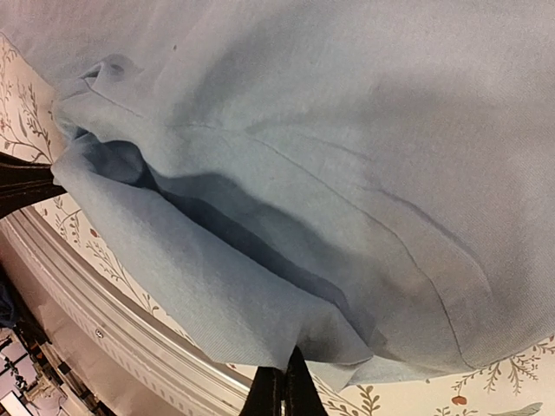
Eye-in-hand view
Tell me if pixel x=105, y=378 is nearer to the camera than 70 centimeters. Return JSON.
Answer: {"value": true}
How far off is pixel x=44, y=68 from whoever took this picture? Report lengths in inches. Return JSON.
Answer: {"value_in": 5.1}
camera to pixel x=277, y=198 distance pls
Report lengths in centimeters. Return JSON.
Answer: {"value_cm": 9.4}
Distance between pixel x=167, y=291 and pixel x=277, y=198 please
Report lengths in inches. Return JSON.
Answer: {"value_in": 1.8}
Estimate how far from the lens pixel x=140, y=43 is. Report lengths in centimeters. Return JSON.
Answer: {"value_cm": 9.5}
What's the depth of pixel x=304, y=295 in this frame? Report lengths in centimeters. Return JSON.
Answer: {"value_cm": 8.8}
